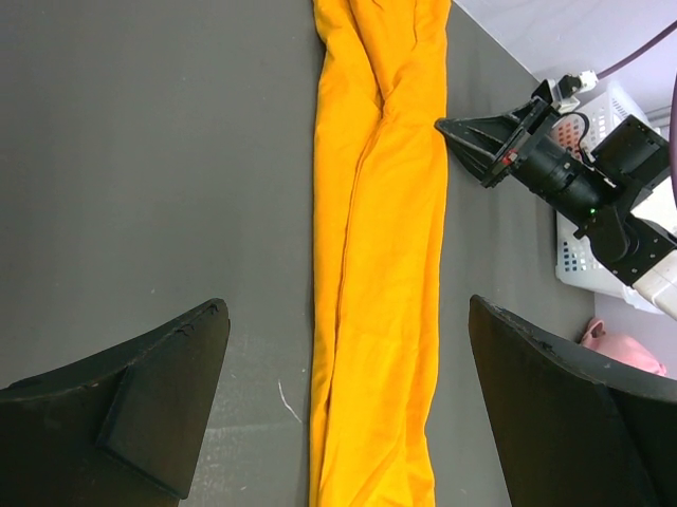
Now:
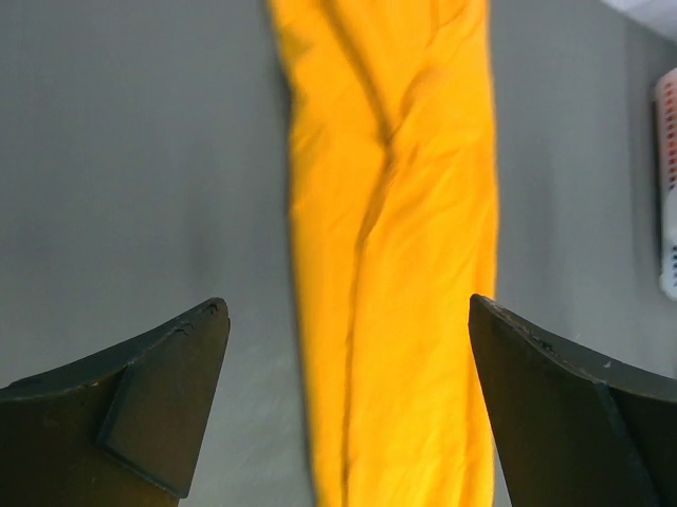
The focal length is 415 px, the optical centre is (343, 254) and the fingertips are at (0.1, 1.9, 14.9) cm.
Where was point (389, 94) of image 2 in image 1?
[386, 70]
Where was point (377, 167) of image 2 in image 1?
[373, 119]
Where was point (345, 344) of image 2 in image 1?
[344, 231]
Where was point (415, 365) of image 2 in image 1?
[388, 264]
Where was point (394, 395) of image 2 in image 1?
[373, 280]
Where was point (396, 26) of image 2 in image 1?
[393, 30]
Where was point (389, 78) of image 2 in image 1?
[387, 60]
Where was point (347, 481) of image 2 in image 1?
[338, 329]
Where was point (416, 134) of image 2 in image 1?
[399, 104]
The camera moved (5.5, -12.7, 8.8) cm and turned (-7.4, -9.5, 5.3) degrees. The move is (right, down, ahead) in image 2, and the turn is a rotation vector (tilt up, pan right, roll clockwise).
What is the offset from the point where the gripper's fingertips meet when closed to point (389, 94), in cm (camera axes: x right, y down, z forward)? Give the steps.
Same point in image 1: (386, 70)
Lens distortion: small
Without the rotation = (386, 70) rotated by (7.4, 9.5, -5.3) degrees = (441, -12)
Parallax in y = -12 − 94 = -106 px
Pixels from centre = -12 − 254 = -266 px
Depth = (focal length × move down − pixels from centre × move ahead) / parallax = (415 × (-12.7) − (-266) × 8.8) / (-106) = (-5270.5 − (-2340.8)) / (-106) = -2929.7 / (-106) = 27.6 cm
Right of the camera = (x − centre x) × depth / focal length = (389 − 343) × 27.6 / 415 = 3.1 cm
Down from the camera = (y − centre y) × depth / focal length = (94 − 254) × 27.6 / 415 = -10.6 cm
Offset = (right, down, depth) − fingertips = (3.1, -10.6, 27.6) − (0.1, 1.9, 14.9) = (3.0, -12.5, 12.7) cm
Between the fingers? no
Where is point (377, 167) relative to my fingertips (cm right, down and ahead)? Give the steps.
Same point in image 1: (373, 119)
Lens distortion: small
Without the rotation = (373, 119) rotated by (7.4, 9.5, -5.3) degrees = (431, 47)
Parallax in y = 47 − 167 = -120 px
Pixels from centre = 47 − 254 = -207 px
Depth = (focal length × move down − pixels from centre × move ahead) / parallax = (415 × (-12.7) − (-207) × 8.8) / (-120) = (-5270.5 − (-1821.6)) / (-120) = -3448.9 / (-120) = 28.7 cm
Right of the camera = (x − centre x) × depth / focal length = (377 − 343) × 28.7 / 415 = 2.4 cm
Down from the camera = (y − centre y) × depth / focal length = (167 − 254) × 28.7 / 415 = -6.0 cm
Offset = (right, down, depth) − fingertips = (2.4, -6.0, 28.7) − (0.1, 1.9, 14.9) = (2.3, -7.9, 13.8) cm
Between the fingers? no
